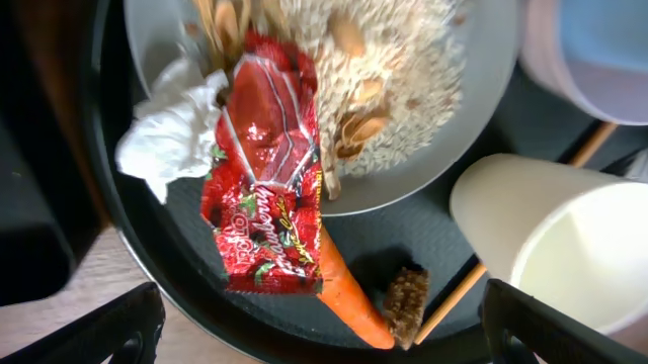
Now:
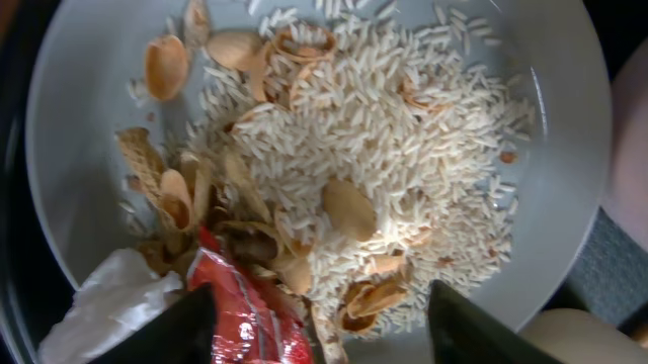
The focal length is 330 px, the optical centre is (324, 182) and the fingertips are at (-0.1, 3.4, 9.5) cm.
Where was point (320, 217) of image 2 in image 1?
[327, 37]
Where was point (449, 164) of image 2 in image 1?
[416, 16]
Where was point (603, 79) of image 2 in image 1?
out of view
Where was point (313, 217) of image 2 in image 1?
[321, 37]
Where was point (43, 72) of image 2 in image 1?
out of view
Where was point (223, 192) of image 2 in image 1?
[256, 26]
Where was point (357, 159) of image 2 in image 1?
[353, 0]
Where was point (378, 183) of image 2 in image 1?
[366, 18]
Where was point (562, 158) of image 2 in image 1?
[495, 16]
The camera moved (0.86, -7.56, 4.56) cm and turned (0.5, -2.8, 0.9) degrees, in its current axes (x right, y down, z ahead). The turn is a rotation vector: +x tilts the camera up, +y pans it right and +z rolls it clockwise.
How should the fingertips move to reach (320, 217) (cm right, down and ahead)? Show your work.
Match in image 1: (327, 37)
Lens distortion: small
Corrected for the turn = (327, 37) rotated by (-0.5, 2.8, -0.9) degrees = (341, 40)
Shift in y = 40 - 217 = -177 px
Pixels from centre = 40 - 182 = -142 px
Depth = (focal length × move down - pixels from centre × move ahead) / shift = (330 × (-7.56) - (-142) × 4.56) / (-177) = (-2494.8 - (-647.52)) / (-177) = -1847.28 / (-177) = 10.4 cm
Right of the camera = (x - centre x) × depth / focal length = (320 - 324) × 10.4 / 330 = -0.1 cm
Down from the camera = (y - centre y) × depth / focal length = (217 - 182) × 10.4 / 330 = 1.1 cm
From the fingertips = (right, down, depth) - fingertips = (-0.1, 1.1, 10.4) - (-0.1, 3.4, 9.5) = (0.0, -2.3, 0.9) cm
Is that point where the fingertips would close? no
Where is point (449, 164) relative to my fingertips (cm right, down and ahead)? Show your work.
Match in image 1: (416, 16)
Lens distortion: small
Corrected for the turn = (416, 16) rotated by (-0.5, 2.8, -0.9) degrees = (431, 16)
Shift in y = 16 - 164 = -148 px
Pixels from centre = 16 - 182 = -166 px
Depth = (focal length × move down - pixels from centre × move ahead) / shift = (330 × (-7.56) - (-166) × 4.56) / (-148) = (-2494.8 - (-756.96)) / (-148) = -1737.84 / (-148) = 11.7 cm
Right of the camera = (x - centre x) × depth / focal length = (449 - 324) × 11.7 / 330 = 4.4 cm
Down from the camera = (y - centre y) × depth / focal length = (164 - 182) × 11.7 / 330 = -0.6 cm
From the fingertips = (right, down, depth) - fingertips = (4.4, -0.6, 11.7) - (-0.1, 3.4, 9.5) = (4.5, -4.0, 2.2) cm
Is that point where the fingertips would close? no
